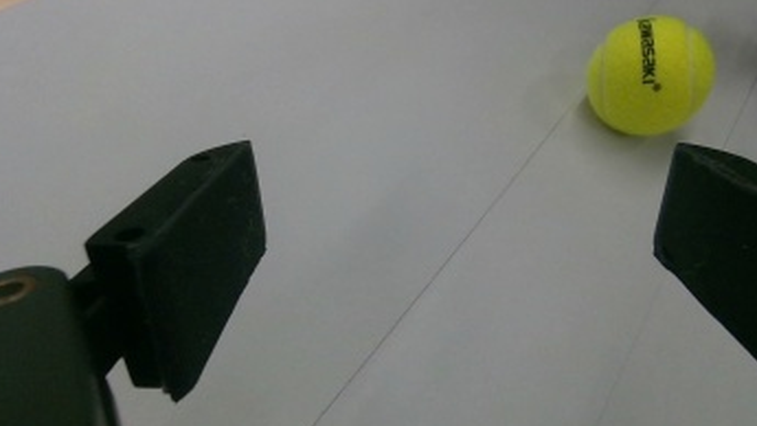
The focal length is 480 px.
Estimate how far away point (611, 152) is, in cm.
28.4
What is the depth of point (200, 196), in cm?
7.7
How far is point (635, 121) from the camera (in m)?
0.265
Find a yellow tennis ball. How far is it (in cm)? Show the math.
Pixel: (650, 66)
Edge pixels: (651, 16), (651, 135)
Apparent span = 135 - 16 = 119 px
True span ~ 6.3 cm
Distance = focal length * true span / apparent span = 480 * 6.3 / 119 = 25.4 cm
